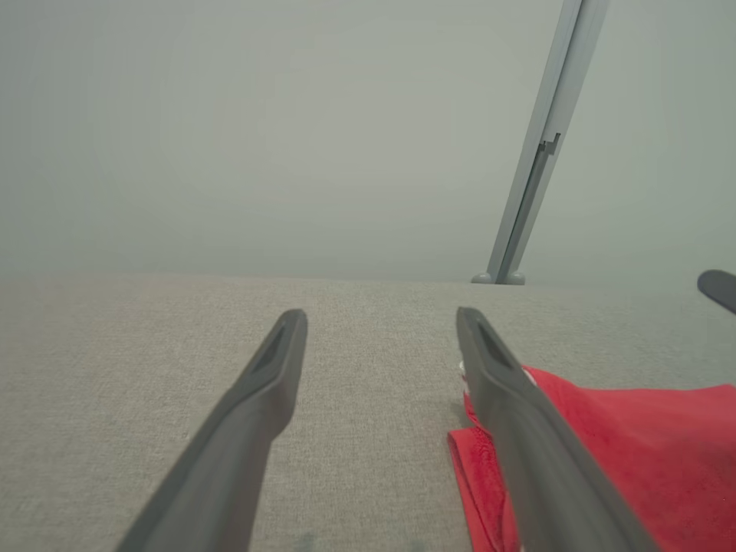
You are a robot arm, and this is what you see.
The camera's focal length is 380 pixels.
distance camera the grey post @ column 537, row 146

I'd say 62.7 cm.

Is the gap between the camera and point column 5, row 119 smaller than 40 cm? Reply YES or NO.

NO.

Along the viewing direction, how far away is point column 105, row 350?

About 25.9 cm from the camera.

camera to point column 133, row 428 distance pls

About 20.4 cm from the camera.

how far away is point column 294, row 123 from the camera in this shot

Looks like 56.3 cm.

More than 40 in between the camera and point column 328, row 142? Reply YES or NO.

NO.

